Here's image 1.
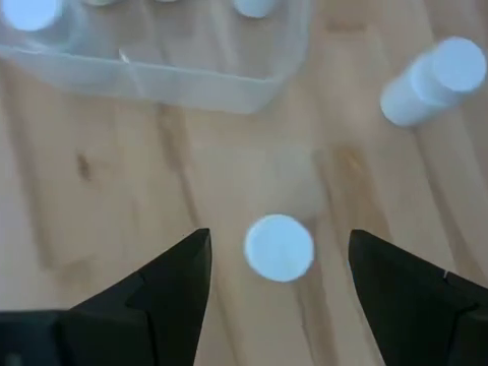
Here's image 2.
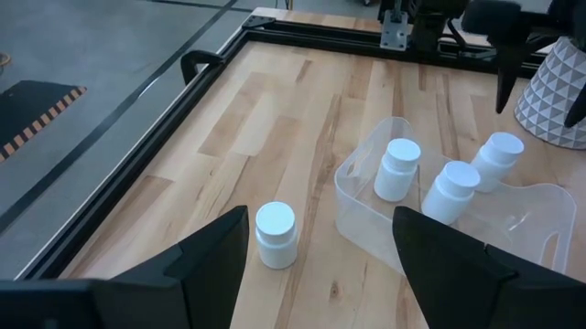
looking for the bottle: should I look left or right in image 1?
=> Right
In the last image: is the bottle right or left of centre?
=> Right
